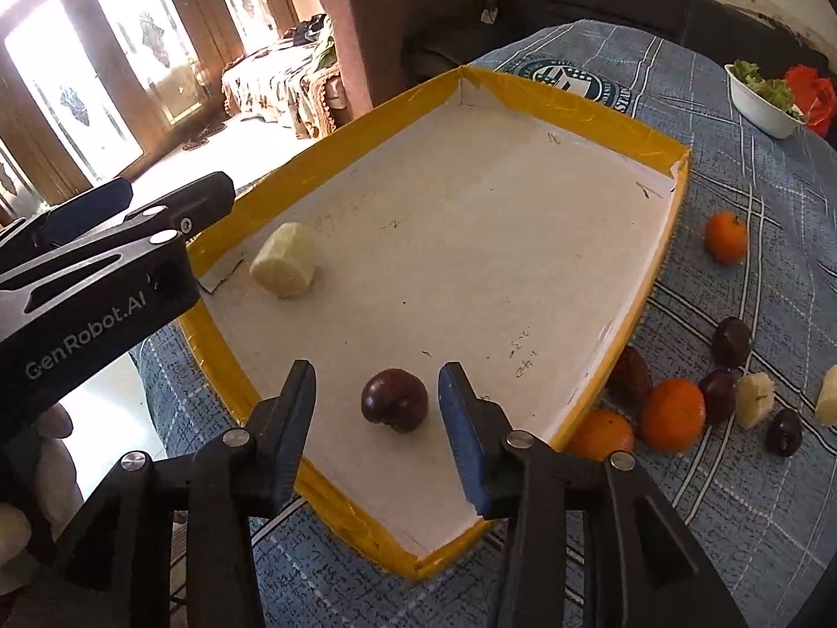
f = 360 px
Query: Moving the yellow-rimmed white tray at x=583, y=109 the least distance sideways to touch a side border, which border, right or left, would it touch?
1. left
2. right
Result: 2
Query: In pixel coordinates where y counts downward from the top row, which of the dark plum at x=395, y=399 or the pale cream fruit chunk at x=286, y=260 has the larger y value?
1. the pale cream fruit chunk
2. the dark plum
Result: 2
